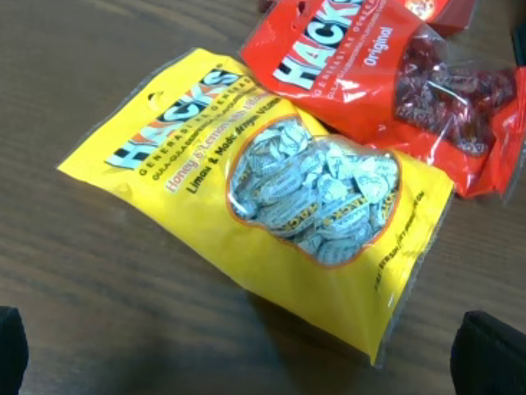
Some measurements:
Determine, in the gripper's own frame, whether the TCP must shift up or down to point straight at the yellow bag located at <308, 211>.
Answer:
Down
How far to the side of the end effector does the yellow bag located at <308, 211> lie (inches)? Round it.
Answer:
Right 1 inch
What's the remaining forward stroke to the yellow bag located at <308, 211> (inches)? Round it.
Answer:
About 4 inches
